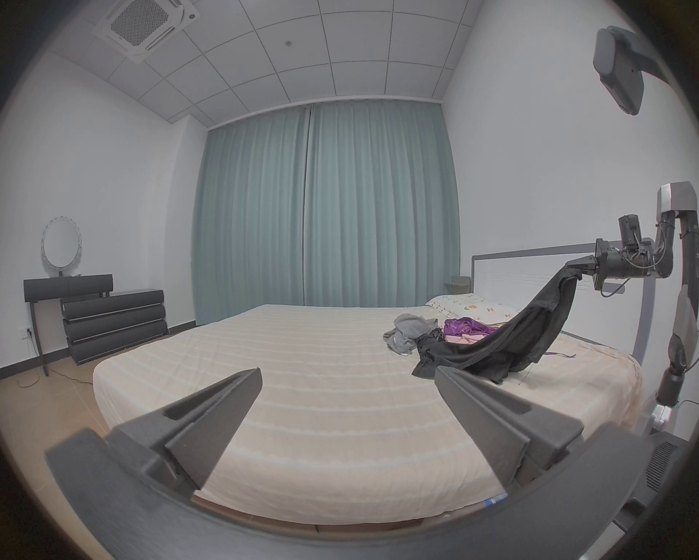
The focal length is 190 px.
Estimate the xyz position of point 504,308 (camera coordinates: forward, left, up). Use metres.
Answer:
(0.967, -0.973, -0.182)

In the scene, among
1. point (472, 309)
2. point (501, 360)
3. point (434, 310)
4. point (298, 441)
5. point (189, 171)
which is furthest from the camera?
point (189, 171)

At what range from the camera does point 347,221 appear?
6.298 feet

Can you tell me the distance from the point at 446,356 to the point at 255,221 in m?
2.21

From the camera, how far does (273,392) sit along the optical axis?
445 mm

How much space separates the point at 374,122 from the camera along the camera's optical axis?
1.83m

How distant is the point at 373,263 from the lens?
1924 mm

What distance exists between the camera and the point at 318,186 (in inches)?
75.52

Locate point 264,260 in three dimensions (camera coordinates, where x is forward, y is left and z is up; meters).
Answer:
(2.009, 0.947, 0.212)

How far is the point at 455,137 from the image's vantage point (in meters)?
1.61

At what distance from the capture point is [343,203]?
1912mm

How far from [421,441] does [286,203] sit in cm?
219.5

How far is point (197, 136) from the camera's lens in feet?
5.94

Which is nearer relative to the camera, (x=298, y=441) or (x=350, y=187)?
(x=298, y=441)

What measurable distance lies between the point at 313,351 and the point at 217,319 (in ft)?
6.89

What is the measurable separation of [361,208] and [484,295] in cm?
142.4

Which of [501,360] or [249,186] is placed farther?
[249,186]

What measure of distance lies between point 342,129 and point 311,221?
1.19 m

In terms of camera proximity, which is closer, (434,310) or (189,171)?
(434,310)

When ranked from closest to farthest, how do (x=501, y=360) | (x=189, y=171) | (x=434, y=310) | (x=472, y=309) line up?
(x=501, y=360) < (x=472, y=309) < (x=434, y=310) < (x=189, y=171)

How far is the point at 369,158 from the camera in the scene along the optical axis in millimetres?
1863

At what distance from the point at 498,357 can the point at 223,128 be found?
12.017 ft

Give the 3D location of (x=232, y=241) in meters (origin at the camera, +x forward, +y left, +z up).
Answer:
(2.030, 1.404, 0.460)
